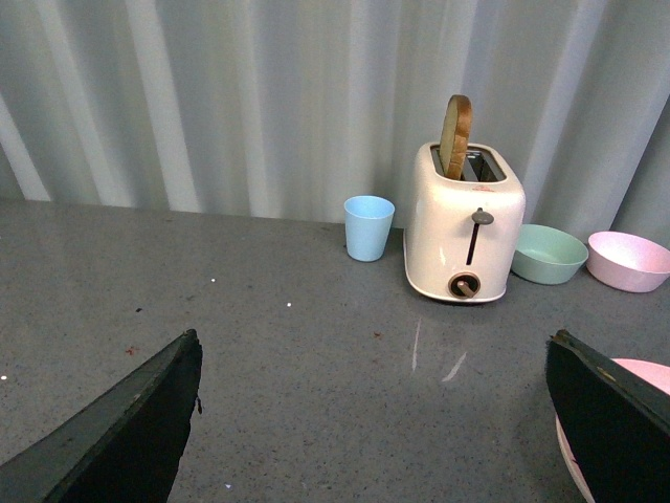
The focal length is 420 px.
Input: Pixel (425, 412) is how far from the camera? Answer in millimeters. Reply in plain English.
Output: Seen from the camera, pixel (425, 412) lies at a depth of 412 millimeters.
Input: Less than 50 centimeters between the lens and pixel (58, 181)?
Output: No.
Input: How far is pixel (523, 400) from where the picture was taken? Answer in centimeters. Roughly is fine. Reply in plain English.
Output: In this image, the depth of pixel (523, 400) is roughly 43 centimeters.
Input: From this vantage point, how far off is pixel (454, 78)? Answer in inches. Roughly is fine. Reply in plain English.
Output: The estimated depth of pixel (454, 78) from the camera is 24 inches.
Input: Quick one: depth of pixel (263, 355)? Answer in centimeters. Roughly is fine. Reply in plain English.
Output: The distance from the camera to pixel (263, 355) is 47 centimeters.
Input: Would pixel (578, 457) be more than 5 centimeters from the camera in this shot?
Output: Yes.
